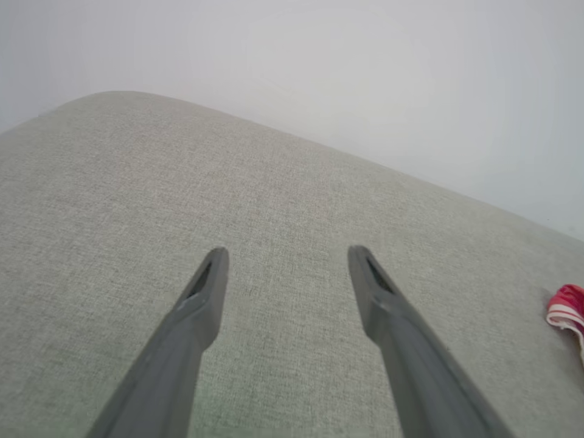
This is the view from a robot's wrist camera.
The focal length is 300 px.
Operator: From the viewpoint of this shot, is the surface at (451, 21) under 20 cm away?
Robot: no
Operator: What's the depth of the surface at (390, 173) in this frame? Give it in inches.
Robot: 15.4 in
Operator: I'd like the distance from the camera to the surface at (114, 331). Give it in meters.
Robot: 0.151 m
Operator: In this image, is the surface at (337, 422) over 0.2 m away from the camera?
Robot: no
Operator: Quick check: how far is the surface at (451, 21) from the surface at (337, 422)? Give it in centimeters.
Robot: 53.9 cm
